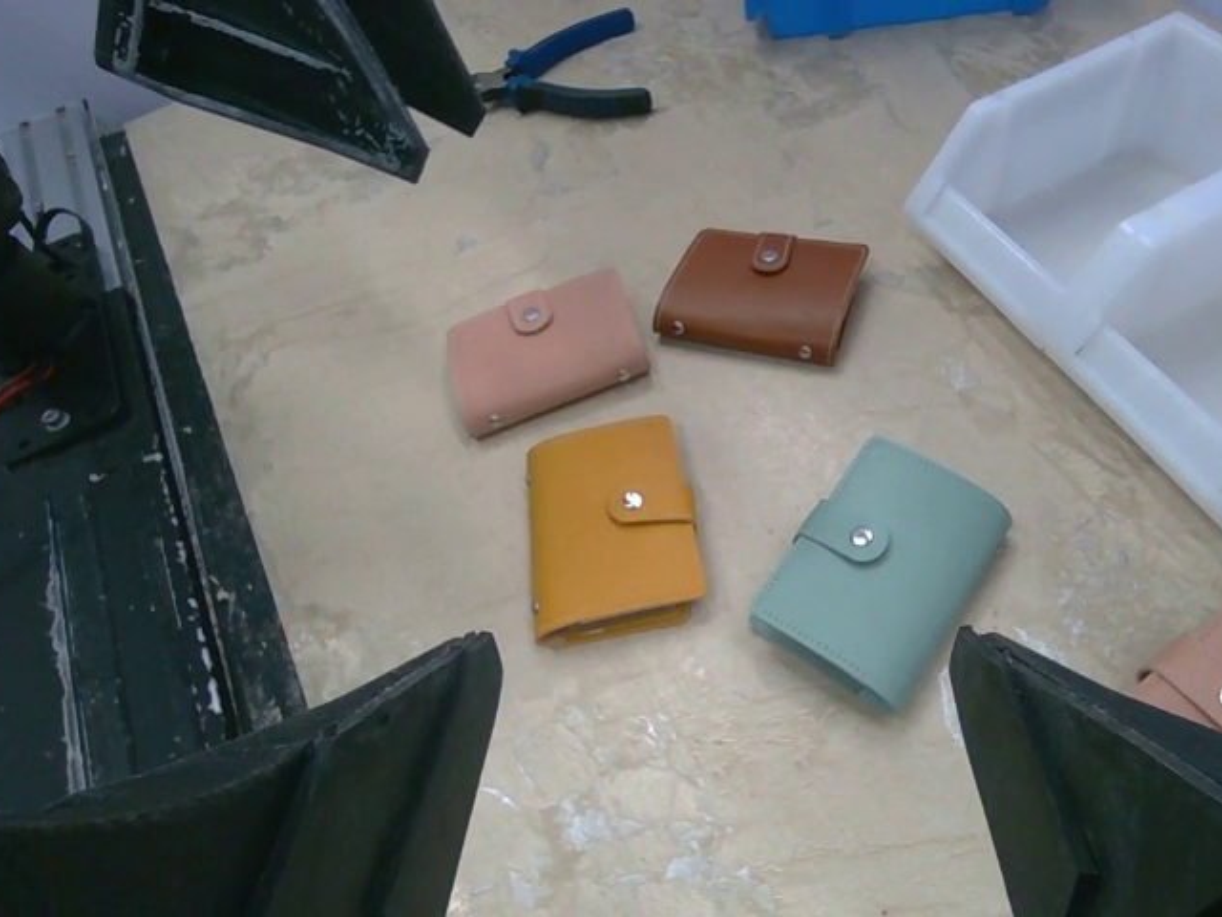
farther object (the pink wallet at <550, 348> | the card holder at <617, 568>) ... pink wallet
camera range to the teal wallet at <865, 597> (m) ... 0.348
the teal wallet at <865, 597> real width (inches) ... 3.1
